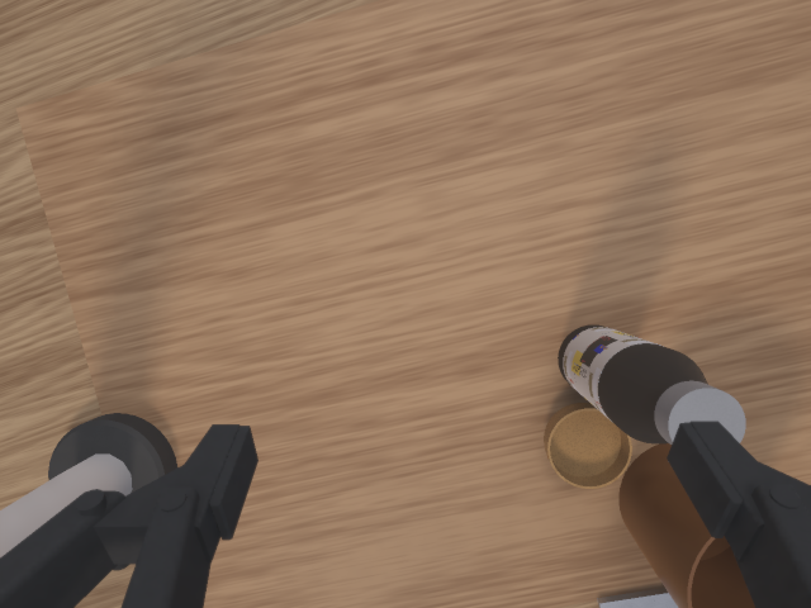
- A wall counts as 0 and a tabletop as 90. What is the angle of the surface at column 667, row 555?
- 1 degree.
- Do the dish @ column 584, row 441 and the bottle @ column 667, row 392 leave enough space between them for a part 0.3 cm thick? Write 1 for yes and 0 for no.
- 1
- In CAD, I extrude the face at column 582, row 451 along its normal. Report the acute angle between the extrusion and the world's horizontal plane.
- 90 degrees.
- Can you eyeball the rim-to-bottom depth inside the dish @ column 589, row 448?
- 1.4 cm.
